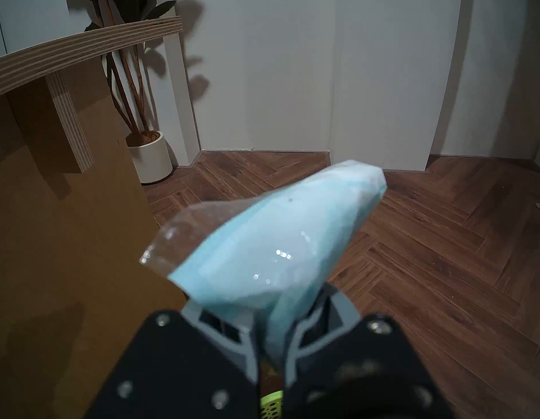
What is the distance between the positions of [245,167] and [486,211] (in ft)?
3.85

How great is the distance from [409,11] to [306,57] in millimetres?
510

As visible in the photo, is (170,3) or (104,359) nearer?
(104,359)

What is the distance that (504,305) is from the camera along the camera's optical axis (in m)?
0.76

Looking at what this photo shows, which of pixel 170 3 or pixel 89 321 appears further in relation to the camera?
pixel 170 3

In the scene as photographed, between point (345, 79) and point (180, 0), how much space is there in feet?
2.94

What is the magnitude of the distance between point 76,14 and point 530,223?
2291 millimetres

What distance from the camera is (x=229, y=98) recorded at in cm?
148.8

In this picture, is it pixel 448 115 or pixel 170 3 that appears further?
pixel 448 115

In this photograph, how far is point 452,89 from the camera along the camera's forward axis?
1.30m

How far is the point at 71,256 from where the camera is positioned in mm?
257

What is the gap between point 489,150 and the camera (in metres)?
1.46

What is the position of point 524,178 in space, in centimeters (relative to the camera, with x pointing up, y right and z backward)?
(14.9, 137.0, -128.7)

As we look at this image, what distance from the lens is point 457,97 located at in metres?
1.32

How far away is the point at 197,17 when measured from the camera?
1.25 m

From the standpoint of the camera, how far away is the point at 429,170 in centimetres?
138.8

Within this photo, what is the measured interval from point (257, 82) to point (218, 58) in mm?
237

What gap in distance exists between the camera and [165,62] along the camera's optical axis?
4.004 ft

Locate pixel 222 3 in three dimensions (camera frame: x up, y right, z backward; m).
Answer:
(0.983, -0.231, -1.194)

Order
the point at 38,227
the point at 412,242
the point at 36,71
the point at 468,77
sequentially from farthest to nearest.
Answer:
1. the point at 468,77
2. the point at 412,242
3. the point at 38,227
4. the point at 36,71

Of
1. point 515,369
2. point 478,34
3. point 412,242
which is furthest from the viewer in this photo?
point 478,34

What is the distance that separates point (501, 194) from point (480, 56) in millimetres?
693

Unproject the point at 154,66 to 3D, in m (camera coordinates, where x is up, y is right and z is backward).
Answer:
(0.679, -0.557, -1.234)
